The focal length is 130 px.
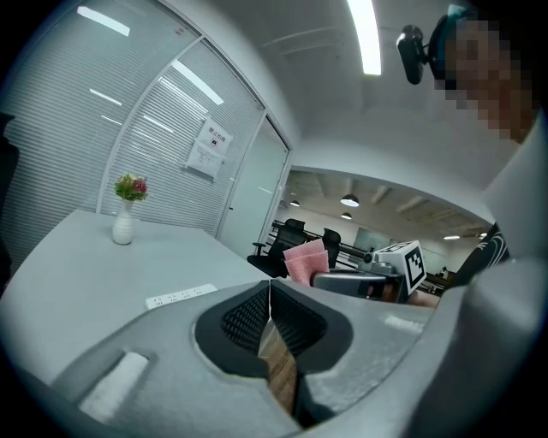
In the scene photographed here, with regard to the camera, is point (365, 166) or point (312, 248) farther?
point (365, 166)

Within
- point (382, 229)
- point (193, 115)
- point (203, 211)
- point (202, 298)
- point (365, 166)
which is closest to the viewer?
point (202, 298)

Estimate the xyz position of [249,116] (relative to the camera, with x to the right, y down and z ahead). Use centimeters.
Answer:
(-28.0, -120.8, 130.3)

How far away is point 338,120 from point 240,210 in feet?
8.86

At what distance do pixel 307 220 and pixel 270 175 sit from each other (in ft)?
11.76

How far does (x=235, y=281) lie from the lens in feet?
1.75

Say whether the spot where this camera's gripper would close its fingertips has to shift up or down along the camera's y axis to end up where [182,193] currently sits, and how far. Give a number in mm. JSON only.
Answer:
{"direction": "up", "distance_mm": 260}

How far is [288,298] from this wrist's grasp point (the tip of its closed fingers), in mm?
32

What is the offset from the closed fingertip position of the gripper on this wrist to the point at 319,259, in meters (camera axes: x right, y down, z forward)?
(0.058, 0.006, 0.062)

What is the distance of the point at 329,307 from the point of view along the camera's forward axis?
0.199 ft

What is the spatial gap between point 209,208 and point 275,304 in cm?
135.0

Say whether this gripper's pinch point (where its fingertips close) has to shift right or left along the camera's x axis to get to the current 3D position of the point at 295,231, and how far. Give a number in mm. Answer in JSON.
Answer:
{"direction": "right", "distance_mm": 351}

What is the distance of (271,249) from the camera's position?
81.20 inches

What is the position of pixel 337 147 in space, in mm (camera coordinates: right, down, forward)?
(1197, -1297, 2075)

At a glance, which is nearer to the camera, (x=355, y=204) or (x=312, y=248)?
(x=312, y=248)

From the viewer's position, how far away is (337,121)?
85.21 inches

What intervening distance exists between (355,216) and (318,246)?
17.545ft

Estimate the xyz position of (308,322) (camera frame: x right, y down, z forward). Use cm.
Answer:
(2.0, 6.0, 6.0)

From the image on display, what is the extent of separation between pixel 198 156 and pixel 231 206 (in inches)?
28.58

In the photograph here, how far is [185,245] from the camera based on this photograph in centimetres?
67.8

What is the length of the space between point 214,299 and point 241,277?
0.59m

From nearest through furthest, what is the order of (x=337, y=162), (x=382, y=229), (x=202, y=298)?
(x=202, y=298)
(x=337, y=162)
(x=382, y=229)

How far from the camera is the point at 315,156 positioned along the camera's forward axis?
7.356 feet

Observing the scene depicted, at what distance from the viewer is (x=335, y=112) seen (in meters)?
2.21

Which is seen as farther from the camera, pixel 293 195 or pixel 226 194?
pixel 293 195

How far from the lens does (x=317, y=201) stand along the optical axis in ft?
16.85

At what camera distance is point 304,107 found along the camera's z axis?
7.283 feet
